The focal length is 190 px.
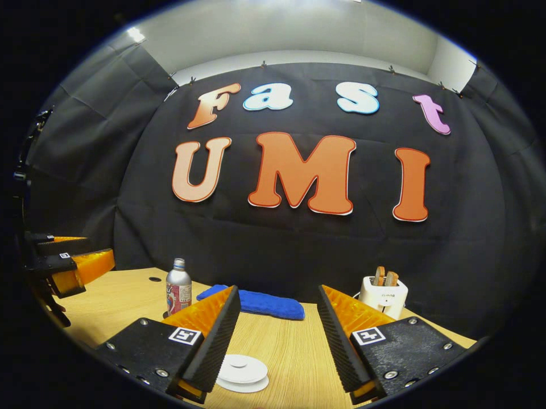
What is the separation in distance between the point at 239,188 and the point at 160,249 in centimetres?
51.3

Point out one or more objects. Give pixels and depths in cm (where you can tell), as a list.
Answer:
- blue cloth (253, 303): 51.9 cm
- worktop (282, 347)
- white teacup lid (242, 372)
- white toaster (383, 295): 32.9 cm

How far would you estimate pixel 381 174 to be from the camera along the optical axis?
535 millimetres

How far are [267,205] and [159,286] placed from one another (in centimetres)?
55.0

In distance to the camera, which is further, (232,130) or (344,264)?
(232,130)

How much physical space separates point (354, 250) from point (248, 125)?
69.0 centimetres

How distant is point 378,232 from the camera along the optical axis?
0.530m

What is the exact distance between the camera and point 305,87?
0.696 metres

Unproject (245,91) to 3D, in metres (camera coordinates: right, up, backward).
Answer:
(-0.146, 0.674, -0.765)

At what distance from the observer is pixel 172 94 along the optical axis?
93.4 cm

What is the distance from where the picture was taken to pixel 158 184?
750 mm

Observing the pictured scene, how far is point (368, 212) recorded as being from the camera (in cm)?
54.4

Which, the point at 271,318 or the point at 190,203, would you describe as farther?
the point at 190,203

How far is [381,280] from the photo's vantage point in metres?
0.406

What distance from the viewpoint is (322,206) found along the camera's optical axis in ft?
1.930

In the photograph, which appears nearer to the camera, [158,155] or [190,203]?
[190,203]

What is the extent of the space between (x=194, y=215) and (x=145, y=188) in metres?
0.379

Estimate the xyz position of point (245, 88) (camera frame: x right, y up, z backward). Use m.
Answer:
(-0.152, 0.702, -0.773)
